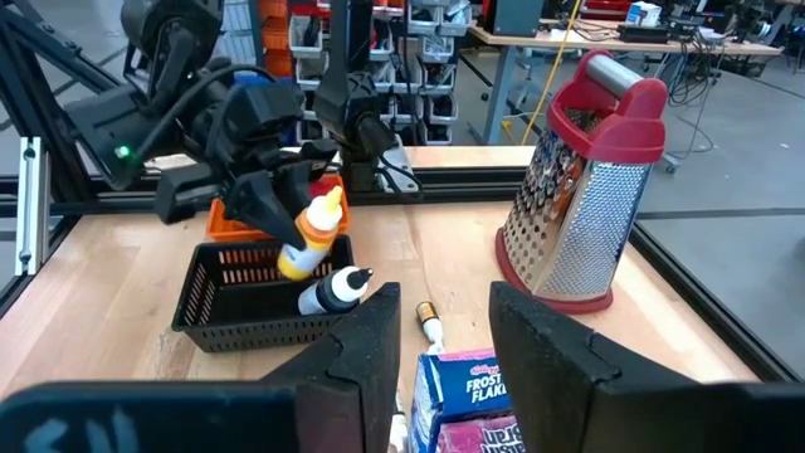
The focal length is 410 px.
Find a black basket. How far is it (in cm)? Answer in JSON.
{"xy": [233, 272], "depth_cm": 43.0}
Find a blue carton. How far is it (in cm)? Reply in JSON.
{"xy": [459, 389], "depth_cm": 22.4}
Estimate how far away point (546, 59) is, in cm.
336.9
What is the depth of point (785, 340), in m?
1.580
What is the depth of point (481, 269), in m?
0.496
